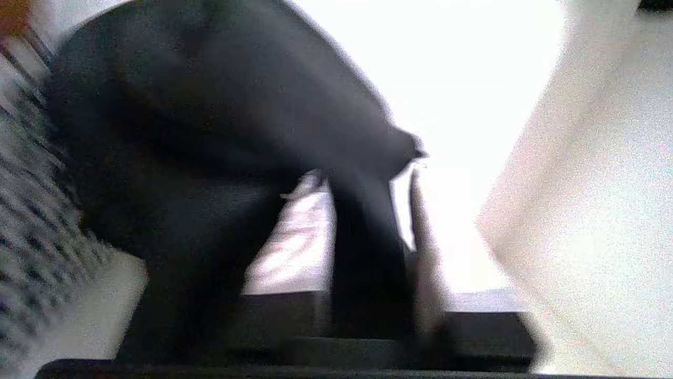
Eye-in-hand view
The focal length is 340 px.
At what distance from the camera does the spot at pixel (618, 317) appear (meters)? 0.506 m
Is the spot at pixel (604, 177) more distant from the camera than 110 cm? no
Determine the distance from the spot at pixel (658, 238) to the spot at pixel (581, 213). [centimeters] 10.5 cm
